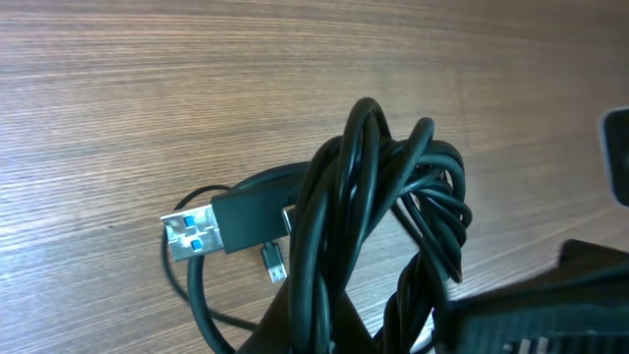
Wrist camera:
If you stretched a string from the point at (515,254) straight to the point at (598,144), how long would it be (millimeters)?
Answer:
250
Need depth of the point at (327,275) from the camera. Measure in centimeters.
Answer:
7.6
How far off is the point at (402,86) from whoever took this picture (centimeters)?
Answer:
33.1
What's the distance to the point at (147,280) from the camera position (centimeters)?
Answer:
22.2
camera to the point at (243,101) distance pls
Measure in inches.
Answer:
10.4
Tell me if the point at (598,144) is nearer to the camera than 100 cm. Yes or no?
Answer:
Yes
